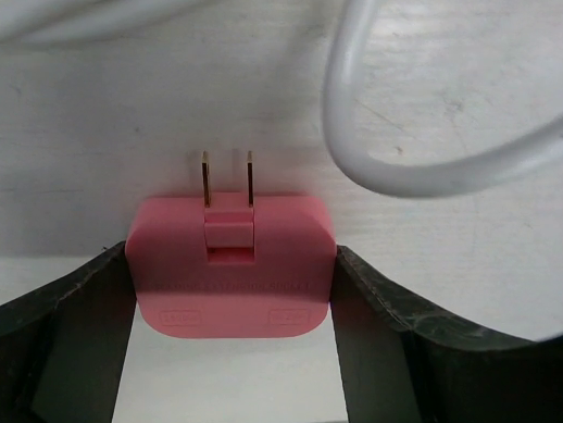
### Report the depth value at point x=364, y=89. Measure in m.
0.123 metres.

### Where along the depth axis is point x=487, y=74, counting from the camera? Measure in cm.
12.6 centimetres.

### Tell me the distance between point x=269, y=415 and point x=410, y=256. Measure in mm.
136 millimetres.

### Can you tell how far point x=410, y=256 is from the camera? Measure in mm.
172 millimetres.

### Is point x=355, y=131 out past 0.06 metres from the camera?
Yes.

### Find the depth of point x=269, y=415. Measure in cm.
24.4 centimetres.

